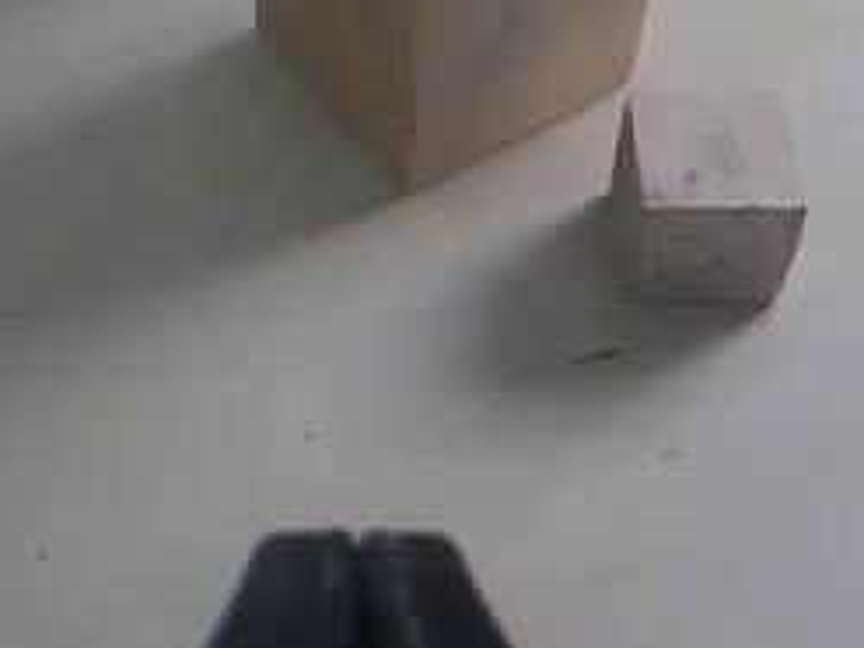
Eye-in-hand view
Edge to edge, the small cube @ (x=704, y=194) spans 47 mm.
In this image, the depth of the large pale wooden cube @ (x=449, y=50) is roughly 436 mm.
